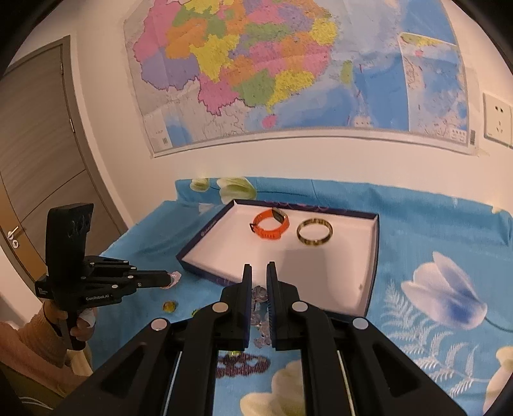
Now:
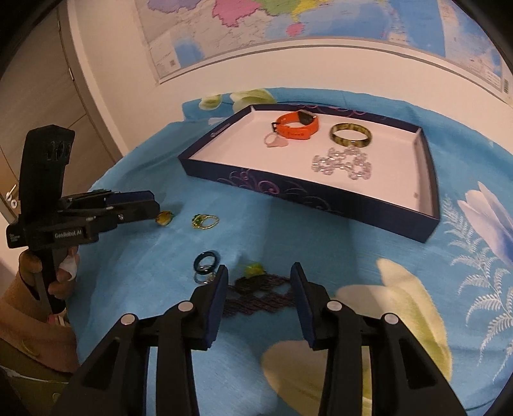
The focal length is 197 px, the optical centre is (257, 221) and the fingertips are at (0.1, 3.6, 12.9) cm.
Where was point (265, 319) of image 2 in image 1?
[242, 379]
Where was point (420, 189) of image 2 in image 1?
[366, 279]
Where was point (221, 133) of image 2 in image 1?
[209, 231]
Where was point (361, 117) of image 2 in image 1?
[325, 212]
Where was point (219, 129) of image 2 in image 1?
[207, 227]
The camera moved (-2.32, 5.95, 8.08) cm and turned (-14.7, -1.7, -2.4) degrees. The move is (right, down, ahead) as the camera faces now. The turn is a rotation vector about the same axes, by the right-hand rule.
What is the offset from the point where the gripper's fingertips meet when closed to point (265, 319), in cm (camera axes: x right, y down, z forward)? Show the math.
Same point in image 1: (242, 379)
Lens distortion: too large to triangulate
Depth ≈ 12.0 cm
Right of the camera ≈ 0.5 cm
Down from the camera ≈ 6.6 cm
From the fingertips = (right, down, depth) - fingertips = (0.5, 6.6, 12.0) - (0.1, 3.6, 12.9) = (0.4, 3.0, -0.9) cm
Between the fingers? no
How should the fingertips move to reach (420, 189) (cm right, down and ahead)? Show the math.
Same point in image 1: (366, 279)
Lens distortion: too large to triangulate
Depth ≈ 15.4 cm
Right of the camera ≈ 17.2 cm
Down from the camera ≈ -3.4 cm
From the fingertips = (right, down, depth) - fingertips = (17.2, -3.4, 15.4) - (0.1, 3.6, 12.9) = (17.1, -7.0, 2.5) cm
Between the fingers? no
